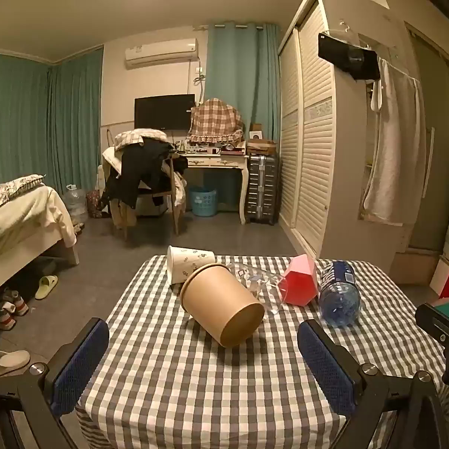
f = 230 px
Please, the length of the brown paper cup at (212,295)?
About 116mm.
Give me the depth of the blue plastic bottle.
About 298mm.
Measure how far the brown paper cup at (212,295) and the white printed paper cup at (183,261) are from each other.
About 133mm.
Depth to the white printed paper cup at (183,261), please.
About 402mm.
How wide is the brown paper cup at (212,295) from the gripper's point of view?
About 73mm.
